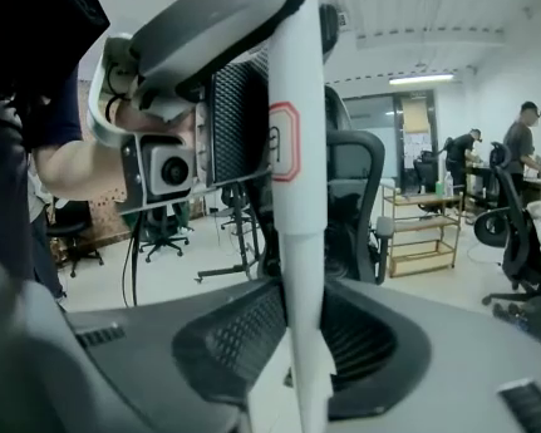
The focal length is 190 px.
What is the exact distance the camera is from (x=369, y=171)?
0.458 m

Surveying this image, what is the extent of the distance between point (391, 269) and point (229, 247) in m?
1.908

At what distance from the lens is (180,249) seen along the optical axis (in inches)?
92.84

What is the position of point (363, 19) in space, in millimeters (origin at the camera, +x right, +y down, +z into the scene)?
(1107, -2495, 1410)

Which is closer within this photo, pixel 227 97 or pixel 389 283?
pixel 227 97

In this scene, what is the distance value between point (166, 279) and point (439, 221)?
2631 mm

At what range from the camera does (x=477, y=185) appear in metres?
2.062

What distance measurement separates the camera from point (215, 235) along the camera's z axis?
9.917ft

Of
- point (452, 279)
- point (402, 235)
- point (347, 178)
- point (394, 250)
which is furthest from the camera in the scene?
point (402, 235)

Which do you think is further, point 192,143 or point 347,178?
point 347,178

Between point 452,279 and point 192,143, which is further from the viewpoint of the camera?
point 452,279

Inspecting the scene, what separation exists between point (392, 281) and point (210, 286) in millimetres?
1574

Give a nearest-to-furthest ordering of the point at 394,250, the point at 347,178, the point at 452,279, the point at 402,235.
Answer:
the point at 347,178 < the point at 452,279 < the point at 394,250 < the point at 402,235

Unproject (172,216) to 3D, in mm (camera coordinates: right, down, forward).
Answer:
(-1206, 29, 2290)

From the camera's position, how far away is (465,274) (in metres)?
1.150

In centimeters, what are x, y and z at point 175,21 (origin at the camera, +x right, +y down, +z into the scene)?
(-5.2, -8.9, 5.9)

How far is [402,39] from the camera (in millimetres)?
1521

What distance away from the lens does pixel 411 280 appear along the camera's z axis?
4.399 feet

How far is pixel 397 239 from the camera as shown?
2.025 meters

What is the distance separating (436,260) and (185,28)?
2134mm

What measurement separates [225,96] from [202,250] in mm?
2597

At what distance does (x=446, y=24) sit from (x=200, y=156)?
11.452 feet

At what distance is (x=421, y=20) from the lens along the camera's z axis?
1127 mm
